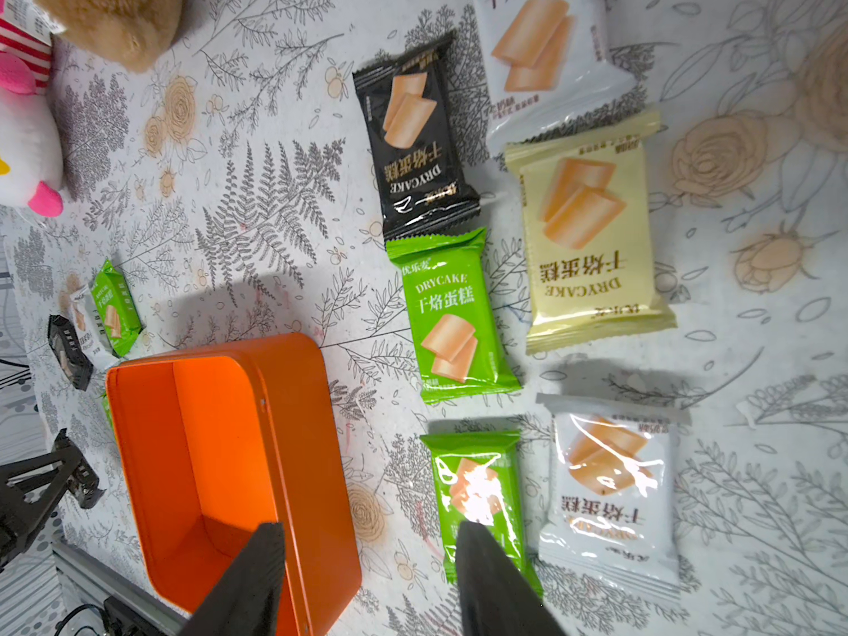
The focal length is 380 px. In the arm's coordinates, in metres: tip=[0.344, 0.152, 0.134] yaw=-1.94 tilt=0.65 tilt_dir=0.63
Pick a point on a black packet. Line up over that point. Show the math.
Black packet: pixel (429, 199)
Spot straight below the gripper: (496, 406)
Gap right in the image ≈ -0.030 m
Gap up in the image ≈ 0.095 m
Image right, in the arm's axes = (cos(yaw), sin(yaw)) = (cos(-1.94), sin(-1.94)) = (-0.361, -0.933)
Image up, in the arm's axes = (-sin(yaw), cos(yaw)) = (0.933, -0.361)
Move = gap right × image right + gap up × image up = -0.030 × (-0.361, -0.933) + 0.095 × (0.933, -0.361) = (0.099, -0.006) m
Goal = tip + move = (0.344, 0.152) + (0.099, -0.006) = (0.443, 0.146) m
Length of the move = √(0.099² + (-0.006)²) = 0.099 m
Lined up already (within 0.02 m)? 0.099 ≥ 0.02, so no
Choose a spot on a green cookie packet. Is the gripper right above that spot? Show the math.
Green cookie packet: pixel (114, 303)
Spot straight below the gripper: (496, 406)
Gap right in the image ≈ -0.365 m
Gap up in the image ≈ 0.036 m
Image right, in the arm's axes = (cos(yaw), sin(yaw)) = (cos(-1.94), sin(-1.94)) = (-0.361, -0.933)
Image up, in the arm's axes = (-sin(yaw), cos(yaw)) = (0.933, -0.361)
Move = gap right × image right + gap up × image up = -0.365 × (-0.361, -0.933) + 0.036 × (0.933, -0.361) = (0.165, 0.328) m
Goal = tip + move = (0.344, 0.152) + (0.165, 0.328) = (0.509, 0.480) m
Length of the move = √(0.165² + 0.328²) = 0.367 m
Lined up (within 0.02 m)? 0.367 ≥ 0.02, so no
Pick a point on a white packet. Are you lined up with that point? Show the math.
White packet: pixel (571, 80)
Spot straight below the gripper: (496, 406)
Gap right in the image ≈ 0.028 m
Gap up in the image ≈ 0.131 m
Image right, in the arm's axes = (cos(yaw), sin(yaw)) = (cos(-1.94), sin(-1.94)) = (-0.361, -0.933)
Image up, in the arm's axes = (-sin(yaw), cos(yaw)) = (0.933, -0.361)
Move = gap right × image right + gap up × image up = 0.028 × (-0.361, -0.933) + 0.131 × (0.933, -0.361) = (0.112, -0.073) m
Goal = tip + move = (0.344, 0.152) + (0.112, -0.073) = (0.456, 0.079) m
Length of the move = √(0.112² + (-0.073)²) = 0.134 m
Lined up (within 0.02 m)? 0.134 ≥ 0.02, so no
